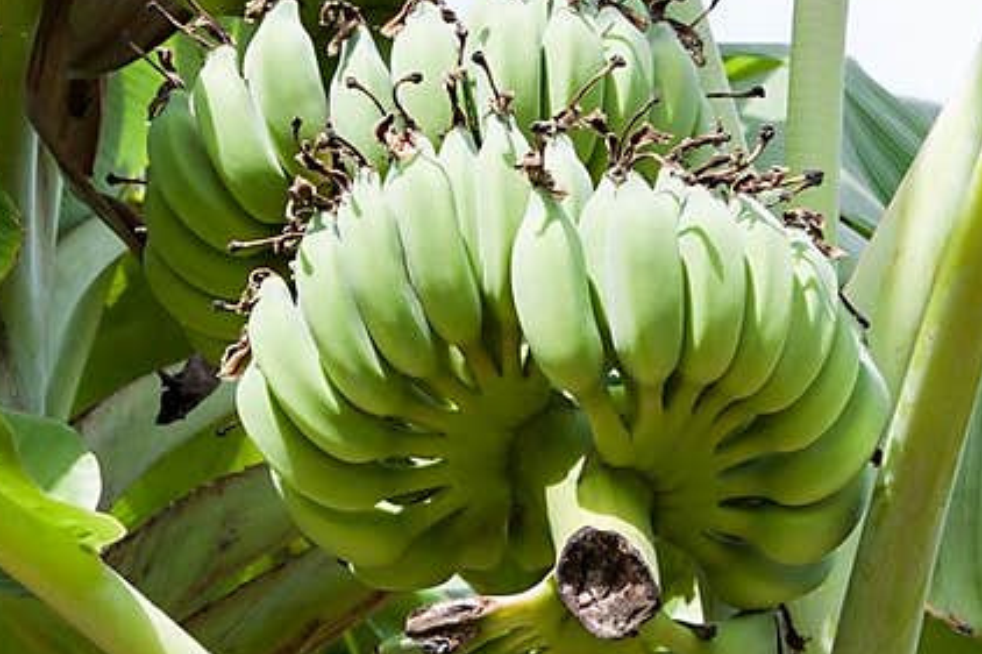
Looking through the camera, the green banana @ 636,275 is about 161 cm away.
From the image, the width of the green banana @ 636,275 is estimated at 4 cm.
